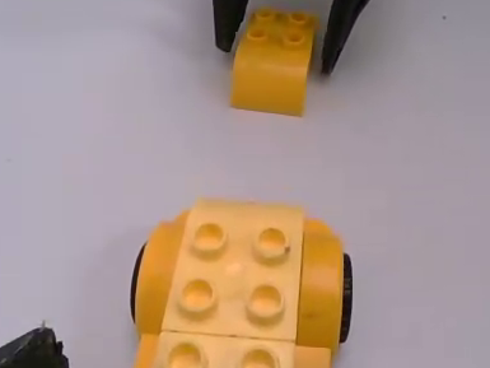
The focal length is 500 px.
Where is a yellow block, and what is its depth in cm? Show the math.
Position in the image: (274, 54)
Edges: (236, 55), (308, 66)
Apparent size = √((308 - 236)² + (66 - 55)²) = 73 px
Real size ≈ 3.0 cm
Depth = focal length · real size / apparent size = 500 · 3.0 / 73 = 20.5 cm
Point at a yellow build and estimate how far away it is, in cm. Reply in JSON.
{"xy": [242, 285], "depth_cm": 12.3}
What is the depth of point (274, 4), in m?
0.27
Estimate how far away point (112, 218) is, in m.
0.18
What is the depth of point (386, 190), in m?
0.19
